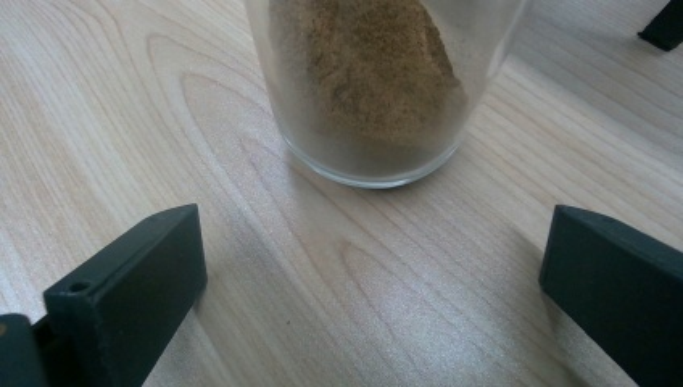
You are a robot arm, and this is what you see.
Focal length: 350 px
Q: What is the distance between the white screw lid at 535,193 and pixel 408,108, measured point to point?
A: not found
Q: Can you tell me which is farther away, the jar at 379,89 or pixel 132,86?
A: pixel 132,86
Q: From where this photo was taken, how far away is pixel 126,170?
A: 12.5 centimetres
